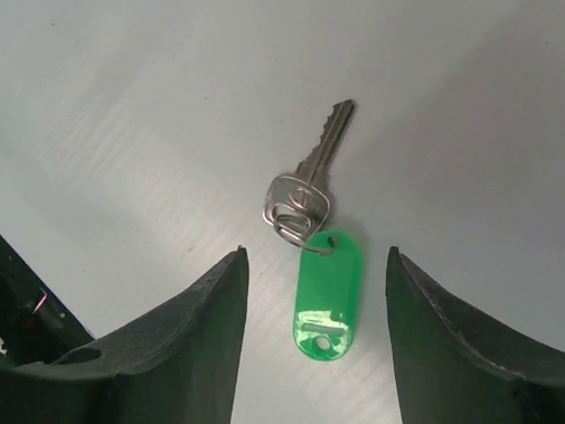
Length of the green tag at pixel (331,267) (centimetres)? 4.7 centimetres
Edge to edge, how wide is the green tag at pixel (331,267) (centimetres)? 2.1 centimetres
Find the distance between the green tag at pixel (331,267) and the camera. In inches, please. 6.6 inches
